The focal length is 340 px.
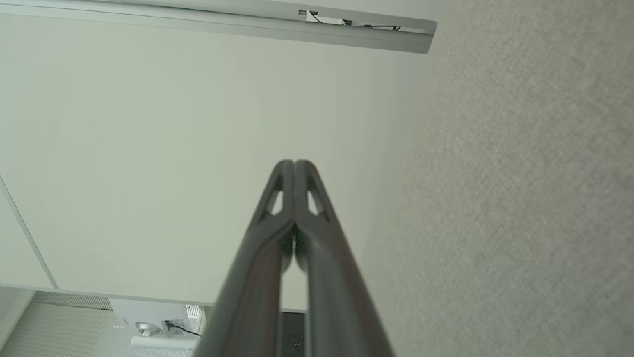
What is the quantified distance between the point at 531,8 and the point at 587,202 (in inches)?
4.60

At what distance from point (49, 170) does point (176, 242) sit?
38.6cm

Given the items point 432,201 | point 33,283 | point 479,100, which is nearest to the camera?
point 479,100

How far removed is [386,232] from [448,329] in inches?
6.74

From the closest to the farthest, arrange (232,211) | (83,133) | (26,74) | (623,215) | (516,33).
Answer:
(623,215)
(516,33)
(26,74)
(83,133)
(232,211)

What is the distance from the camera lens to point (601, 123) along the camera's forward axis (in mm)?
150

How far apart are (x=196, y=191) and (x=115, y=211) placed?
25.3 cm

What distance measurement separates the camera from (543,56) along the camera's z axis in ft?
0.60

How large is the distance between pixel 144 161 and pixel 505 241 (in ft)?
2.63

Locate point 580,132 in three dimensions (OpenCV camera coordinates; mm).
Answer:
(123, -21, 160)

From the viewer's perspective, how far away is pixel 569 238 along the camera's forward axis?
166 millimetres

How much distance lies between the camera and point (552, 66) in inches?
6.98

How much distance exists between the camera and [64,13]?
57.1 centimetres

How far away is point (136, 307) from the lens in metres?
1.59

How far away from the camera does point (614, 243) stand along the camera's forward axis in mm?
144

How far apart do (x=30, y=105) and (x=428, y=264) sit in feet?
2.81

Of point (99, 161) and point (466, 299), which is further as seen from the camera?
point (99, 161)

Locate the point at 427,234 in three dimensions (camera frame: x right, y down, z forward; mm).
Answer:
(97, 48, 309)

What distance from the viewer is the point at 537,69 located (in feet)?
0.62

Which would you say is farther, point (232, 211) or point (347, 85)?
point (232, 211)

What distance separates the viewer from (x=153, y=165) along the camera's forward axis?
813 mm

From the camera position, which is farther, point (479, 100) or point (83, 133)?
point (83, 133)

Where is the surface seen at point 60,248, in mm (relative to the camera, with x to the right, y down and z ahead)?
(-793, 219, 1009)
